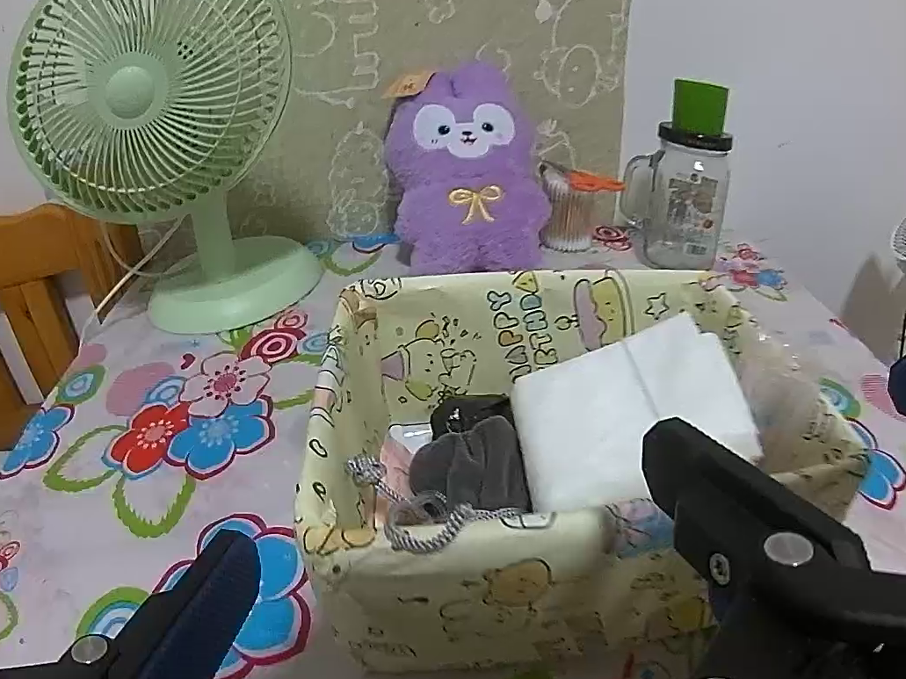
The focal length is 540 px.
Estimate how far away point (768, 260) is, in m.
0.540
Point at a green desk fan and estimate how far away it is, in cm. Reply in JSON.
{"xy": [150, 66], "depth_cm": 25.0}
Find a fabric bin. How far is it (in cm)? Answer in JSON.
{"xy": [536, 586], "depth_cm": 15.1}
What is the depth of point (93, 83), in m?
0.242
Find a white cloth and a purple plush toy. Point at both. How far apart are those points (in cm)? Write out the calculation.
White cloth: pixel (585, 415), depth ≈ 20.4 cm
Purple plush toy: pixel (458, 149), depth ≈ 43.8 cm
Offset across the image ≈ 22.2 cm
Depth offset = 43.8 − 20.4 = 23.4 cm
Total distance = √(offset across the image² + depth offset²) = √(22.2² + 23.4²) = 32.3 cm
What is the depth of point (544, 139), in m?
0.543
